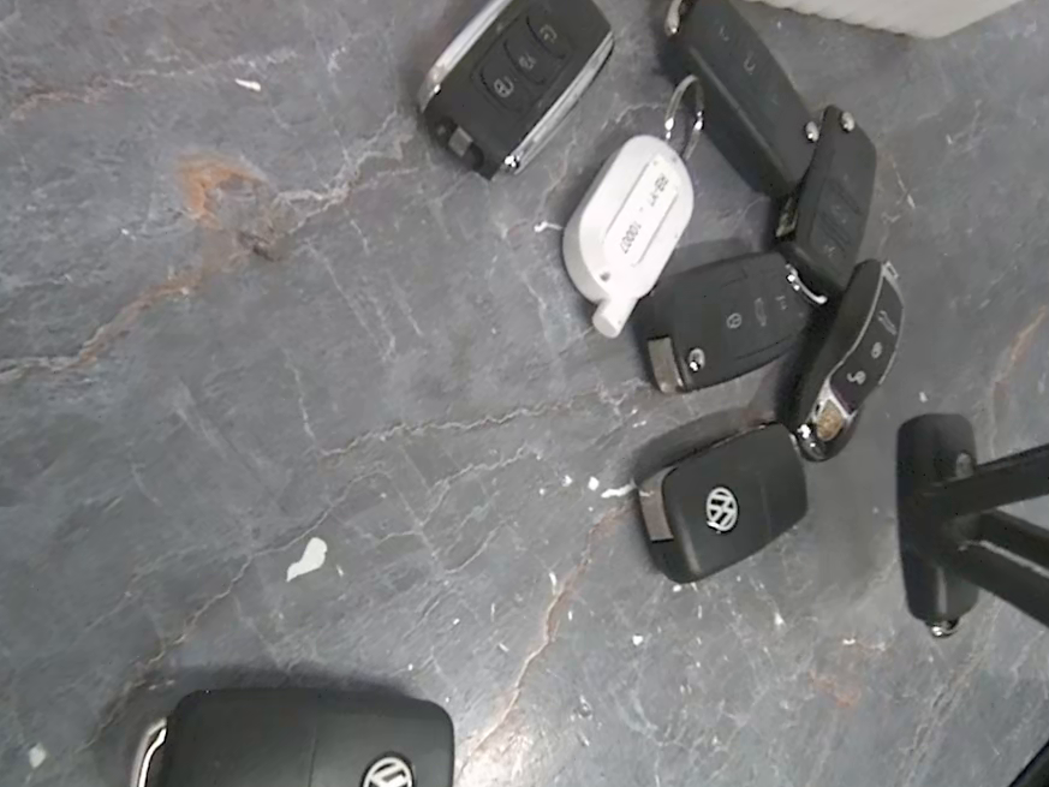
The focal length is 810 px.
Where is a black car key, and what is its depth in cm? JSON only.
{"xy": [282, 780], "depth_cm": 16.2}
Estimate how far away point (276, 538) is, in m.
0.18
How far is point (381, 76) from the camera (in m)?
0.21
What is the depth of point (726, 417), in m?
0.27
